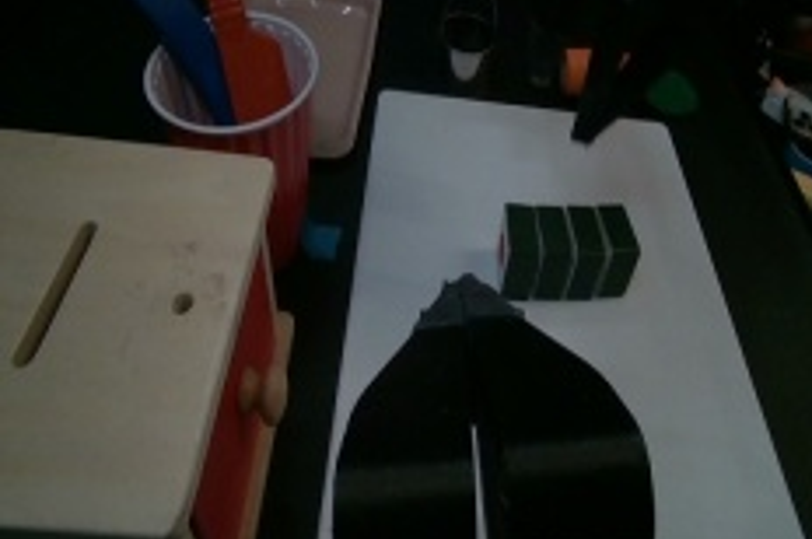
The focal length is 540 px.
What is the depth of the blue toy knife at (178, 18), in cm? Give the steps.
Physical size ≈ 2.5 cm
Edges: (158, 34), (195, 7)
Size in pixels = √((195 - 158)² + (34 - 7)²) = 46 px
Distance = focal length · physical size / size in pixels = 540 · 2.5 / 46 = 29.3 cm
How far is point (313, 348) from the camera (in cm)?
33.5
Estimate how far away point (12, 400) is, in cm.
18.2
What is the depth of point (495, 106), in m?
0.50
